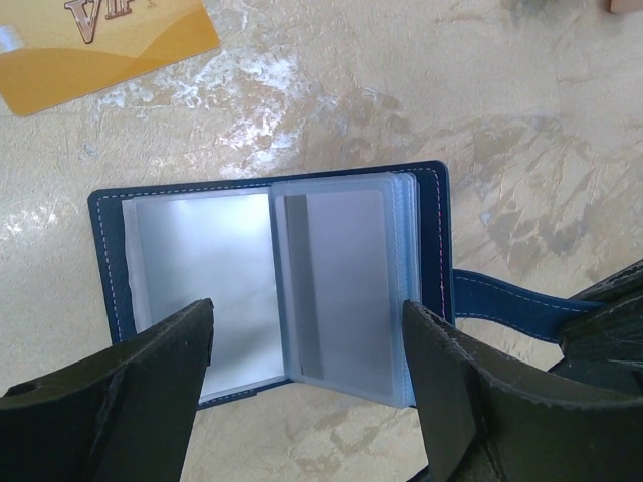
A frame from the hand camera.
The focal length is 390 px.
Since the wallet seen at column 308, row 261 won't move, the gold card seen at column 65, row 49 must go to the right in the image to meet it.
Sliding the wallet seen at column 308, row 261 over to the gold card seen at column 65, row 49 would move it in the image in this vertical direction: up.
